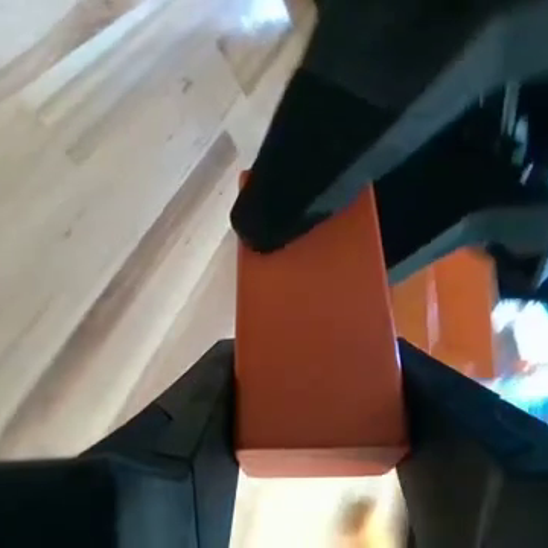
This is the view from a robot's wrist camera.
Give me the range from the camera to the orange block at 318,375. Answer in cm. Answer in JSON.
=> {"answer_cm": 8.4}
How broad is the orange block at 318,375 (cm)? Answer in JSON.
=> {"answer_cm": 2.8}
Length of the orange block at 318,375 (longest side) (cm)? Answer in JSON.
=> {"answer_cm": 4.5}
